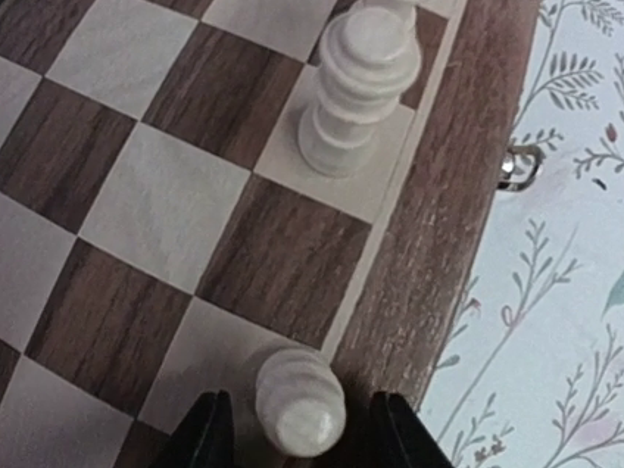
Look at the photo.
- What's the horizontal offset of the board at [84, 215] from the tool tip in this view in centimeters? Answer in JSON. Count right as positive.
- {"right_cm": -4.9}
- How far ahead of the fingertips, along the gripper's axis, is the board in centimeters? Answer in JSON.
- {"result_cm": 2.8}
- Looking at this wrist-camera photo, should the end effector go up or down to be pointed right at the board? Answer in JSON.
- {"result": "up"}
